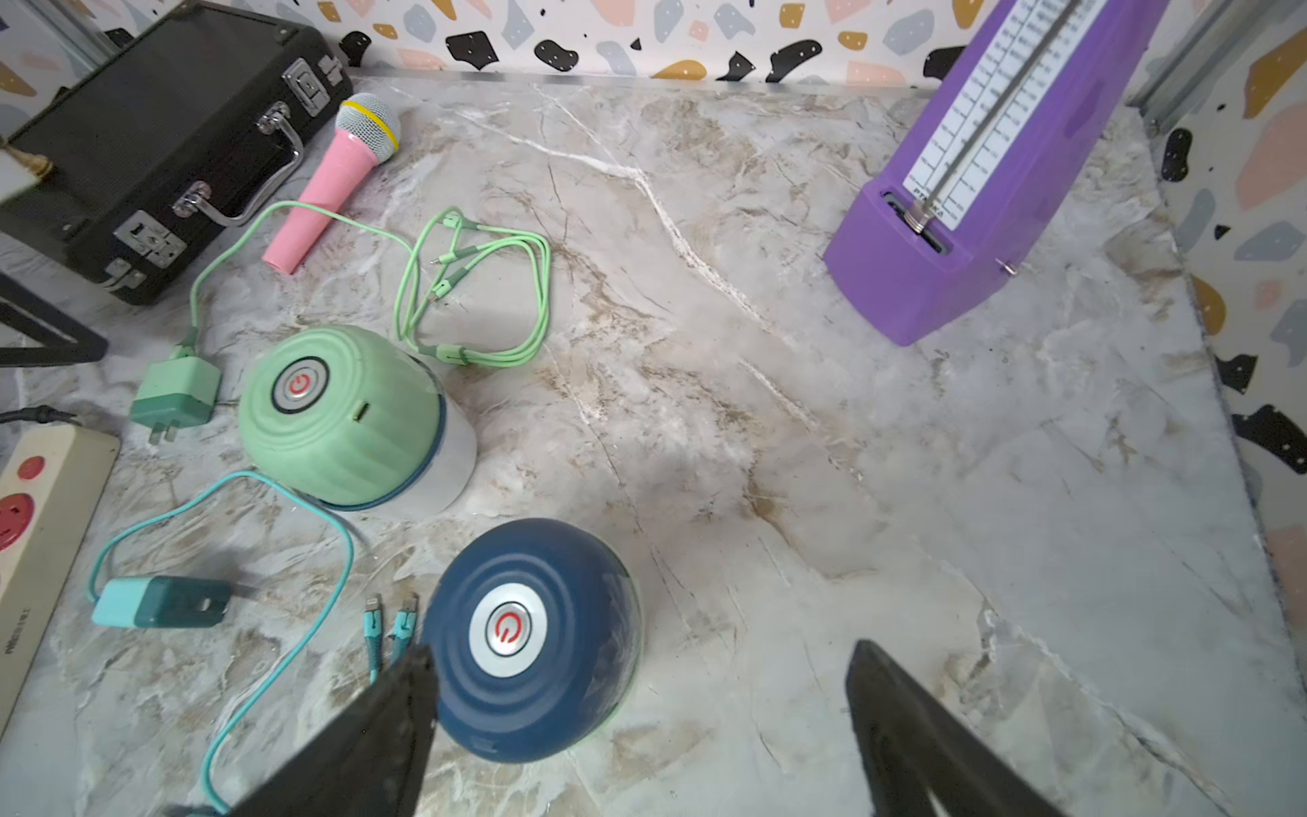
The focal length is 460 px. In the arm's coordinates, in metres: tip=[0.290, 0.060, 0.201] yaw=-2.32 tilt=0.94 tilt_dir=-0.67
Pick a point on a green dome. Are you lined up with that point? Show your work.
Green dome: pixel (342, 401)
Where the gripper would land if lowered vertically: (681, 659)
Error right in the image ≈ -0.151 m
Error up in the image ≈ 0.100 m
Image right, in the arm's axes = (cos(yaw), sin(yaw)) = (cos(-2.32), sin(-2.32)) = (-0.681, -0.732)
Image up, in the arm's axes = (-sin(yaw), cos(yaw)) = (0.732, -0.681)
Move = error right × image right + error up × image up = -0.151 × (-0.681, -0.732) + 0.100 × (0.732, -0.681) = (0.176, 0.042) m
Target = tip + move = (0.290, 0.060) + (0.176, 0.042) = (0.466, 0.102) m
Length of the move = √(0.176² + 0.042²) = 0.181 m
Lined up (within 0.02 m)? 0.181 ≥ 0.02, so no
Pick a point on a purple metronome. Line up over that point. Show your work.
Purple metronome: pixel (941, 228)
Where the gripper would land if lowered vertically: (681, 659)
Error right in the image ≈ 0.161 m
Error up in the image ≈ 0.210 m
Image right, in the arm's axes = (cos(yaw), sin(yaw)) = (cos(-2.32), sin(-2.32)) = (-0.681, -0.732)
Image up, in the arm's axes = (-sin(yaw), cos(yaw)) = (0.732, -0.681)
Move = error right × image right + error up × image up = 0.161 × (-0.681, -0.732) + 0.210 × (0.732, -0.681) = (0.044, -0.261) m
Target = tip + move = (0.290, 0.060) + (0.044, -0.261) = (0.334, -0.201) m
Length of the move = √(0.044² + (-0.261)²) = 0.265 m
Lined up to begin with (within 0.02 m)? 0.265 ≥ 0.02, so no
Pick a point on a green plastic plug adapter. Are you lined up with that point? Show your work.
Green plastic plug adapter: pixel (174, 401)
Where the gripper would land if lowered vertically: (681, 659)
Error right in the image ≈ -0.365 m
Error up in the image ≈ 0.155 m
Image right, in the arm's axes = (cos(yaw), sin(yaw)) = (cos(-2.32), sin(-2.32)) = (-0.681, -0.732)
Image up, in the arm's axes = (-sin(yaw), cos(yaw)) = (0.732, -0.681)
Move = error right × image right + error up × image up = -0.365 × (-0.681, -0.732) + 0.155 × (0.732, -0.681) = (0.362, 0.162) m
Target = tip + move = (0.290, 0.060) + (0.362, 0.162) = (0.652, 0.222) m
Length of the move = √(0.362² + 0.162²) = 0.397 m
Lined up (within 0.02 m)? 0.397 ≥ 0.02, so no
